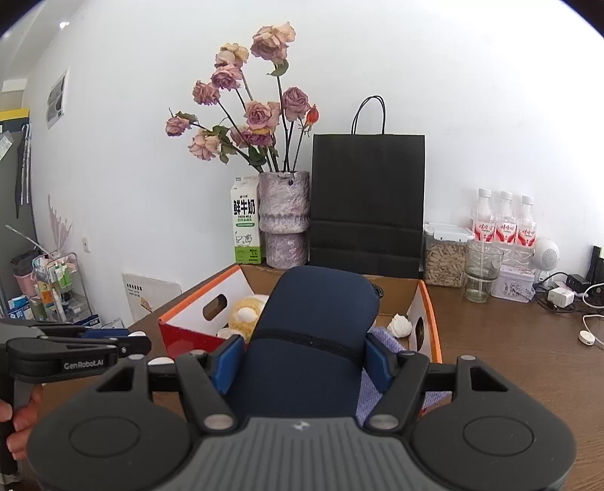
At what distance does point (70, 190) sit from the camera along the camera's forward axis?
3.936ft

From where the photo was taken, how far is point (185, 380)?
7.3 cm

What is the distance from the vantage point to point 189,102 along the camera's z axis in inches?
30.40

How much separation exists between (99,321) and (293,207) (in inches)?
61.33

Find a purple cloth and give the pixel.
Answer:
[372,389]

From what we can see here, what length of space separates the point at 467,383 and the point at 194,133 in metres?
0.976

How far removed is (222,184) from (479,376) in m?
0.876

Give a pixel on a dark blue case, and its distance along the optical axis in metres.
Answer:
(321, 321), 0.124 metres

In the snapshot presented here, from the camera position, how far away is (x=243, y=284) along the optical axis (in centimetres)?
51.8

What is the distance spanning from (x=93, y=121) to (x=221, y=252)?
105.7cm

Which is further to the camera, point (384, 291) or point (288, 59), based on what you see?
point (288, 59)

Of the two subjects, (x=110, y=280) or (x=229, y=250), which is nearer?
(x=229, y=250)

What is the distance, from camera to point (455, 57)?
0.474 meters

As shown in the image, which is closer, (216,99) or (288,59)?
(216,99)

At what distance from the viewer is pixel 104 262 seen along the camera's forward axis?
123.8 cm

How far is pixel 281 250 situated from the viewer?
70.8 centimetres

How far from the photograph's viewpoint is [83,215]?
120.5 centimetres

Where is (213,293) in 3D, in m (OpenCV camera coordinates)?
(-0.144, 0.034, 0.441)

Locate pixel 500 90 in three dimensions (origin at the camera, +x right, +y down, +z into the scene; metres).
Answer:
(0.499, -0.461, 0.461)
